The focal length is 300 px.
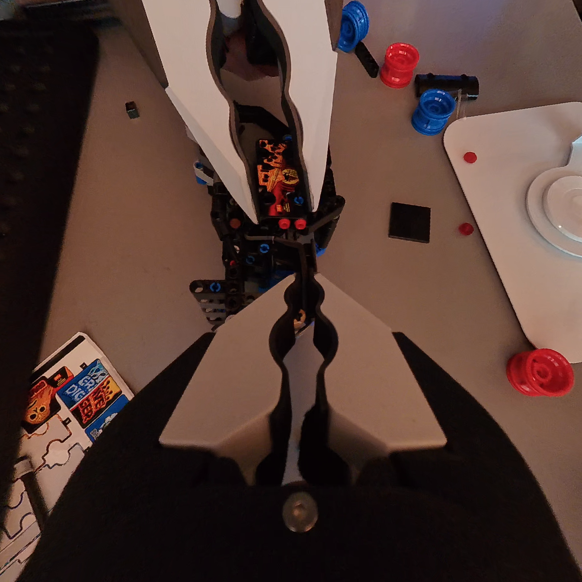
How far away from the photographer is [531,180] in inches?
9.99

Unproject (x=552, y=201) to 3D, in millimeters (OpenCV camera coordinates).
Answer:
(212, -72, 236)

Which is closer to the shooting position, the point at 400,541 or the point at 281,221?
the point at 400,541

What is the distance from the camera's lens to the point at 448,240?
0.786 feet

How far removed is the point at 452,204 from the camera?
0.251 m

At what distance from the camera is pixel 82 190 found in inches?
9.98

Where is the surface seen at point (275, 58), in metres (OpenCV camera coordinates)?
(-0.007, -0.114, 0.155)

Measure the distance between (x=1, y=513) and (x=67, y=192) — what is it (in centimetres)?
21.8

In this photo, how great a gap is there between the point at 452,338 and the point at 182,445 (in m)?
0.206

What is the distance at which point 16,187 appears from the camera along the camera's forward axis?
23.0 centimetres

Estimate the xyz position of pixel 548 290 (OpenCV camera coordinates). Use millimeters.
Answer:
(198, 0, 221)

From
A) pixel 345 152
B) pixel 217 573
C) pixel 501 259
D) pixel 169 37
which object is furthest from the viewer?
pixel 345 152

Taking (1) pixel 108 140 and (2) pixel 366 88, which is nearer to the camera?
(1) pixel 108 140

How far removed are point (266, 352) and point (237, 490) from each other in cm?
3.9

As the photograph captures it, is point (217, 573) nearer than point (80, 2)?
Yes

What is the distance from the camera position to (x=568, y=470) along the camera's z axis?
18.2 cm

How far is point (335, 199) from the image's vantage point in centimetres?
16.7

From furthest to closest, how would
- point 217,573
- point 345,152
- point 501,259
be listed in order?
point 345,152 > point 501,259 > point 217,573

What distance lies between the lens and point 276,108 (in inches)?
11.21

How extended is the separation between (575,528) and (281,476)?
186 millimetres

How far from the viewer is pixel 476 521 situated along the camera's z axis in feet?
0.150

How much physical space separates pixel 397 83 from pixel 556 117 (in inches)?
5.95

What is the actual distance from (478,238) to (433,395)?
0.216 m
